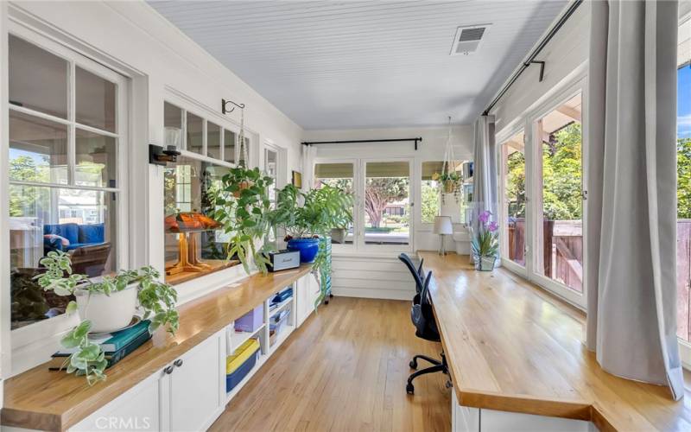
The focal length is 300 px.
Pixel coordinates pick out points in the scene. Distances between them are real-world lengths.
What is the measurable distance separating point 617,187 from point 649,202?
10cm

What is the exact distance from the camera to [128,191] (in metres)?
1.71

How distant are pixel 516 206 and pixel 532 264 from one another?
61cm

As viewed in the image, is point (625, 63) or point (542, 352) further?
point (542, 352)

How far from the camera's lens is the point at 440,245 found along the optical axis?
420 cm

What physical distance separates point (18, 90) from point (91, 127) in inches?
12.1

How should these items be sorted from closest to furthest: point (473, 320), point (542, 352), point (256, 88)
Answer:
point (542, 352), point (473, 320), point (256, 88)

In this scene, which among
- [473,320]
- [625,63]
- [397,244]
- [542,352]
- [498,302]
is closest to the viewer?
[625,63]

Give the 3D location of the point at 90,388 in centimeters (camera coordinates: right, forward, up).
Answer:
(-85, 101, -57)

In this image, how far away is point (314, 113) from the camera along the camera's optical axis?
363 cm

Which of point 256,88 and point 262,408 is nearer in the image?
point 262,408

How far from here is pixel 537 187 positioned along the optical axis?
7.64 feet

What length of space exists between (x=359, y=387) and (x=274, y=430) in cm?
67

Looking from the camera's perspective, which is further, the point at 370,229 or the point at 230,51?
the point at 370,229

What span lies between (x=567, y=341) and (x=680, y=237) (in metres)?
0.58

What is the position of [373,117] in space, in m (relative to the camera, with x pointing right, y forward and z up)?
(0.35, 3.73, 1.22)

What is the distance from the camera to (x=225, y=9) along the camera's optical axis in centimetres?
171

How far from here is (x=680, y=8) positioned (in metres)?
1.12

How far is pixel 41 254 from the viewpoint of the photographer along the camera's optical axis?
1275 mm

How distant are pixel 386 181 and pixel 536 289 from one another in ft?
8.50

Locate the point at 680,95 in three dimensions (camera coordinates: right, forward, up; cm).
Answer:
(125, 113, 45)

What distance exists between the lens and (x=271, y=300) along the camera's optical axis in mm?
2701

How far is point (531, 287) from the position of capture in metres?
2.22
